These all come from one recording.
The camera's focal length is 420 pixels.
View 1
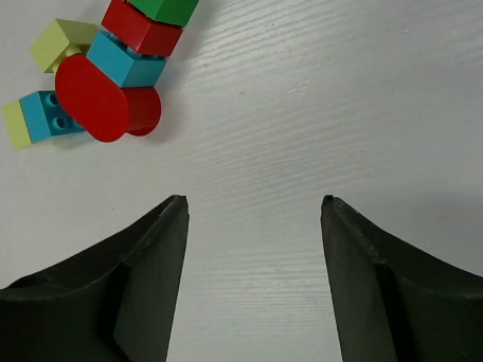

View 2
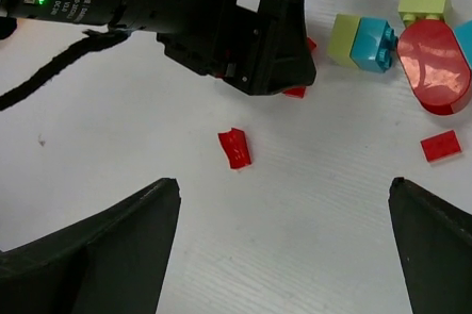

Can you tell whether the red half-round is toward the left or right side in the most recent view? right
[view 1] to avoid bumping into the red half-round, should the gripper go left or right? right
